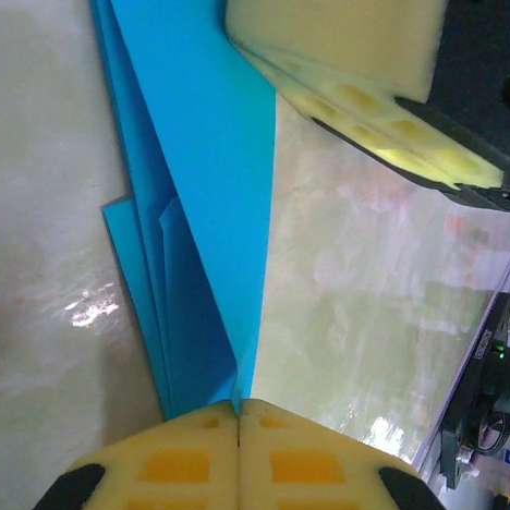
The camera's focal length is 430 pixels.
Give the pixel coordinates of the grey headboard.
can't see any grey headboard
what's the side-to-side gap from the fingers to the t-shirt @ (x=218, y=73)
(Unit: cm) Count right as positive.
t-shirt not visible
